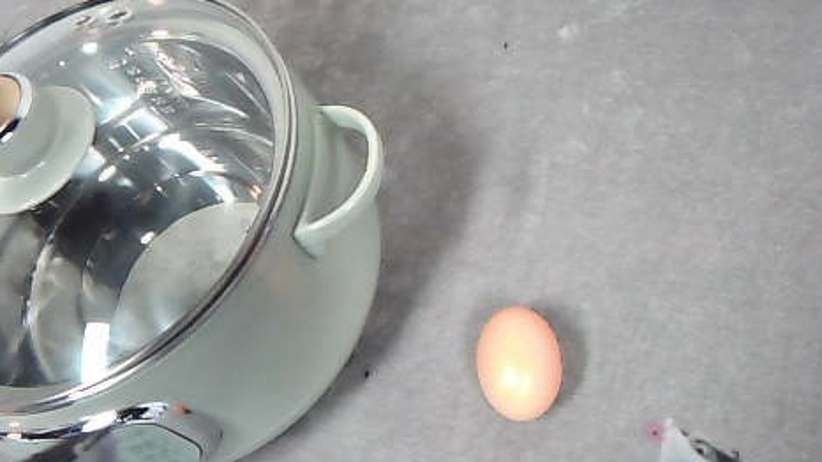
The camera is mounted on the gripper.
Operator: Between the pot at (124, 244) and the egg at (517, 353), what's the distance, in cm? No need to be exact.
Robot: about 26 centimetres
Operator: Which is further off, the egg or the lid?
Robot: the lid
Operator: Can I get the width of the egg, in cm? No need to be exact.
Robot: about 4 centimetres
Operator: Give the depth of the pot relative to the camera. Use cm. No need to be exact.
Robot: about 50 centimetres
